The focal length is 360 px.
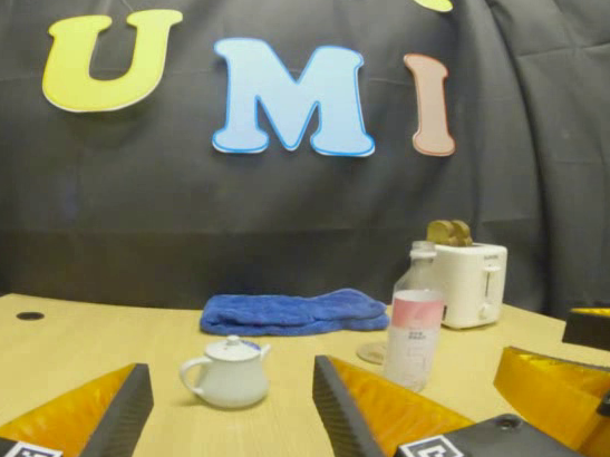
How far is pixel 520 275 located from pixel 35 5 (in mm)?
1696

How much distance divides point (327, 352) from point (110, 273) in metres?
0.50

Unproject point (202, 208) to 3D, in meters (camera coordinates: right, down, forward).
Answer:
(-0.219, -0.047, 0.739)

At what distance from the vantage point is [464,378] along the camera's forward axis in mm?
423

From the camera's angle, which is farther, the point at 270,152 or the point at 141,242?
the point at 270,152

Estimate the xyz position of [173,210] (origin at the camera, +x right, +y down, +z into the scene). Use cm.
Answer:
(-28.0, -4.4, 72.3)

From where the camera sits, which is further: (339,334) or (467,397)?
(339,334)

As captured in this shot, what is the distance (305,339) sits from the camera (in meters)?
0.60

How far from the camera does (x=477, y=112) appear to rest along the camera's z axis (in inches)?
35.48

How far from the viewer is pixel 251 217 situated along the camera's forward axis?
768 millimetres

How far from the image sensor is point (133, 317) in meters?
0.64

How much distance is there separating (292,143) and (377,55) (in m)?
0.39

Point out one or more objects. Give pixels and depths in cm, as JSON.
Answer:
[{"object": "folded blue towel", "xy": [294, 313], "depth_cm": 66.4}, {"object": "small white teapot", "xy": [226, 375], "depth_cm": 34.6}, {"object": "bottle", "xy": [414, 330], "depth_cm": 38.3}, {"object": "small round coaster", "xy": [371, 352], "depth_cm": 52.8}]

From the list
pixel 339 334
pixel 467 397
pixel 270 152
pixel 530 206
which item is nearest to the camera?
pixel 467 397

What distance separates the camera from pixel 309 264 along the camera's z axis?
0.81 meters

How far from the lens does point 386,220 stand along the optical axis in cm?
84.9

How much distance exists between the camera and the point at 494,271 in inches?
24.00

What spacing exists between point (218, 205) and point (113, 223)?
0.24 meters
